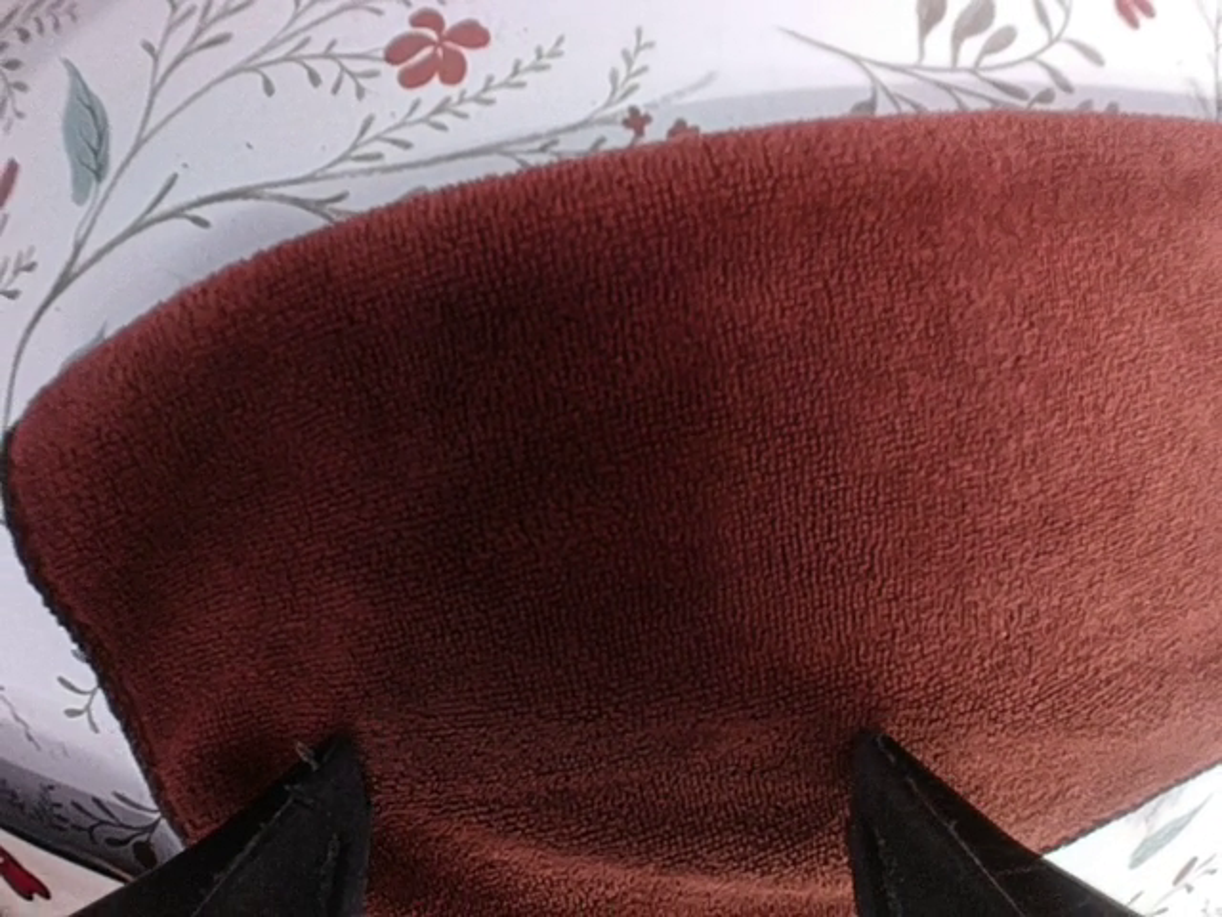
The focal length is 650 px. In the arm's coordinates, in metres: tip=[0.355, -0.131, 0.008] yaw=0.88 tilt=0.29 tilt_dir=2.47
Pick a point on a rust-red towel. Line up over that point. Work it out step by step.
Rust-red towel: at (600, 486)
Where the gripper would land: (607, 777)
Gap right in the picture ≈ -0.001 m
Gap up in the picture ≈ 0.047 m
Picture right, in the arm's axes = (cos(yaw), sin(yaw)) = (cos(0.88), sin(0.88)) = (0.637, 0.771)
Picture up, in the arm's axes = (-sin(yaw), cos(yaw)) = (-0.771, 0.637)
Move = gap right × picture right + gap up × picture up = -0.001 × (0.637, 0.771) + 0.047 × (-0.771, 0.637) = (-0.037, 0.029) m
Goal = tip + move = (0.355, -0.131) + (-0.037, 0.029) = (0.318, -0.102) m
Length of the move = √((-0.037)² + 0.029²) = 0.047 m
Lined up already (within 0.02 m)? 0.047 ≥ 0.02, so no
